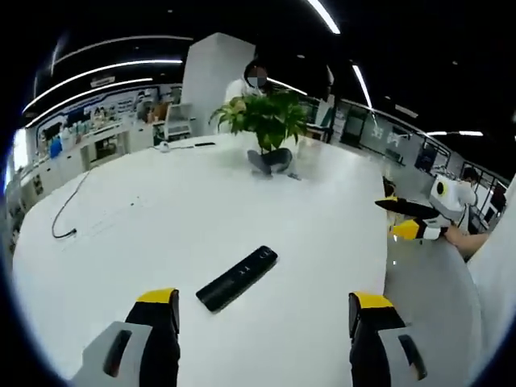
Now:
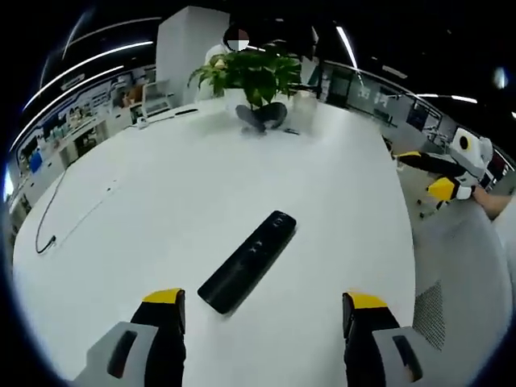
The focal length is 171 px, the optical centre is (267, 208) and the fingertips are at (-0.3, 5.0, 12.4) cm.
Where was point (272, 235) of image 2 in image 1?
[257, 264]
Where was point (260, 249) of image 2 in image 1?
[246, 272]
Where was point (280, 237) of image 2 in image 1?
[263, 265]
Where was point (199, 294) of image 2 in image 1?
[197, 295]
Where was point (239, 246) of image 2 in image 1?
[232, 268]
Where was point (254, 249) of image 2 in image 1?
[242, 271]
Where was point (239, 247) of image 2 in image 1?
[231, 268]
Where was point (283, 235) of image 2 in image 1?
[265, 264]
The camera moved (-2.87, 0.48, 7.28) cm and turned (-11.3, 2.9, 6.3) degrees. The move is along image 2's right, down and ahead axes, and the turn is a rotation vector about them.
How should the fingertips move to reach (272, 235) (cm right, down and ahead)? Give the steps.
Same point in image 1: (257, 264)
Lens distortion: small
With the camera's turn undone = (257, 264) rotated by (11.3, -2.9, -6.3) degrees = (253, 230)
Shift in x = 253 - 272 = -19 px
Pixels from centre = 253 - 267 = -14 px
Depth = (focal length · move right - pixels from centre · move ahead) / shift = (171 · (-2.87) - (-14) · 7.28) / (-19) = (-490.77 - (-101.92)) / (-19) = -388.85 / (-19) = 20.5 cm
Right of the camera = (x - centre x) · depth / focal length = (272 - 267) · 20.5 / 171 = 0.6 cm
Down from the camera = (y - centre y) · depth / focal length = (235 - 208) · 20.5 / 171 = 3.2 cm
From the fingertips = (right, down, depth) - fingertips = (0.6, 3.2, 20.5) - (-0.3, 5.0, 12.4) = (0.9, -1.8, 8.1) cm
If I closed now, would that point be between the fingertips? no
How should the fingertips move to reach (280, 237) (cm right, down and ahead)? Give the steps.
Same point in image 1: (263, 265)
Lens distortion: small
With the camera's turn undone = (263, 265) rotated by (11.3, -2.9, -6.3) degrees = (259, 230)
Shift in x = 259 - 280 = -21 px
Pixels from centre = 259 - 267 = -8 px
Depth = (focal length · move right - pixels from centre · move ahead) / shift = (171 · (-2.87) - (-8) · 7.28) / (-21) = (-490.77 - (-58.24)) / (-21) = -432.53 / (-21) = 20.6 cm
Right of the camera = (x - centre x) · depth / focal length = (280 - 267) · 20.6 / 171 = 1.6 cm
Down from the camera = (y - centre y) · depth / focal length = (237 - 208) · 20.6 / 171 = 3.5 cm
From the fingertips = (right, down, depth) - fingertips = (1.6, 3.5, 20.6) - (-0.3, 5.0, 12.4) = (1.9, -1.5, 8.2) cm
If I closed now, would that point be between the fingertips? no
